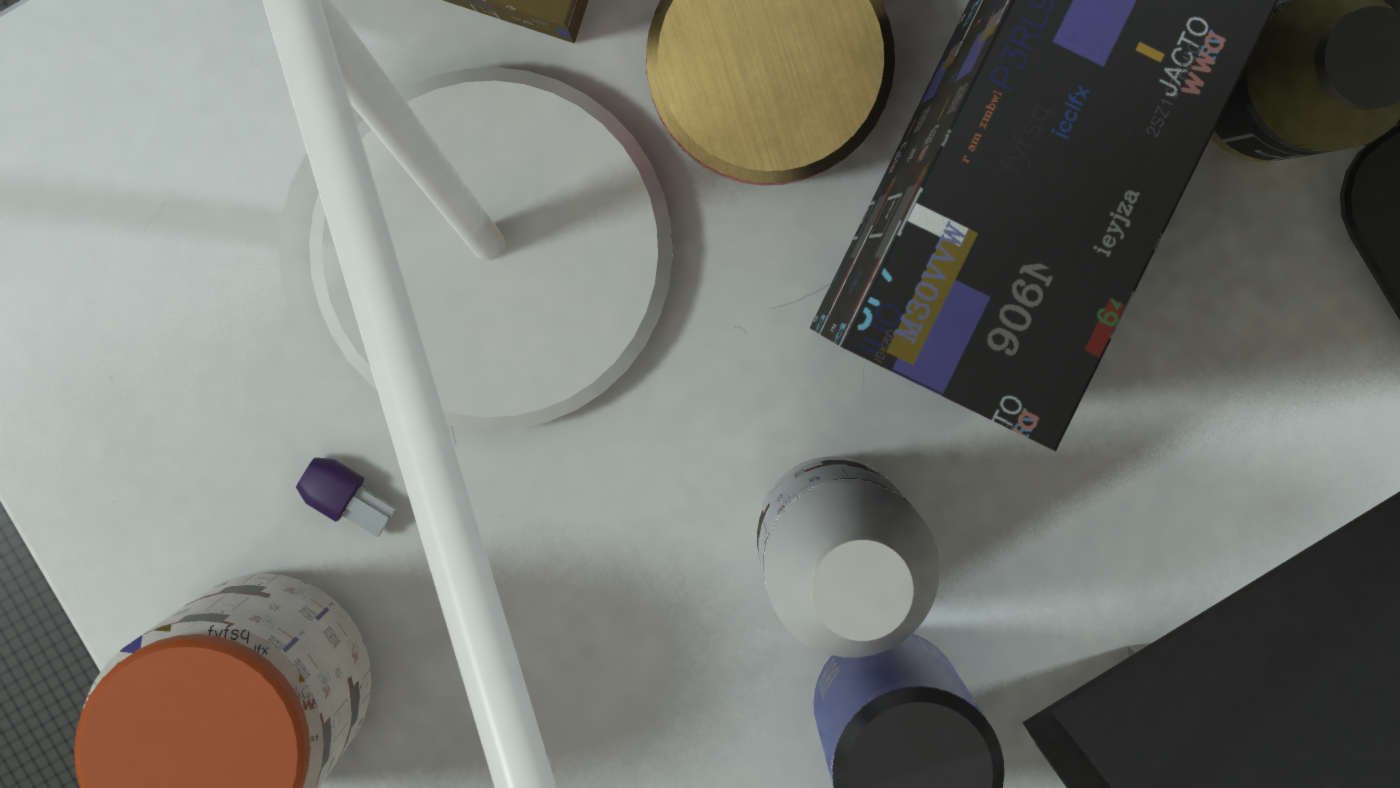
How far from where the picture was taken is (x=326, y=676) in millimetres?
846

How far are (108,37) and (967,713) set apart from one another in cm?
38.6

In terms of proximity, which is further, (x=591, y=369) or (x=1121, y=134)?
(x=591, y=369)

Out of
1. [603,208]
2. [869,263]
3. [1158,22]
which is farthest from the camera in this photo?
[603,208]

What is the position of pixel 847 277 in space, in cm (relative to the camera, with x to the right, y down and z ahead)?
(4.8, -3.8, 86.0)

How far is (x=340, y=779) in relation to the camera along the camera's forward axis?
0.945 m

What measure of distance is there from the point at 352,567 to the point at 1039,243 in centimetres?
31.9

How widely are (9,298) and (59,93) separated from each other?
7.5 centimetres

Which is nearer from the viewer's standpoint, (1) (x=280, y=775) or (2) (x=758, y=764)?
(1) (x=280, y=775)

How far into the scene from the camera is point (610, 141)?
0.916 metres

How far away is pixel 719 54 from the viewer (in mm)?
897

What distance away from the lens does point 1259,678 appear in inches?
27.20

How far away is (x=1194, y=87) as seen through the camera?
730mm

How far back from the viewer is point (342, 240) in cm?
55.9

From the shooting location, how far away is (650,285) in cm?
91.8

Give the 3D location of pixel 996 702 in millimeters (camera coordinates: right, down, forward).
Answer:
(106, 110, 944)

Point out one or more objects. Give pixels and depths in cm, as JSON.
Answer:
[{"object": "can", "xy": [904, 722], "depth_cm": 80.9}]

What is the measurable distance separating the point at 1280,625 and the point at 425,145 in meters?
0.272
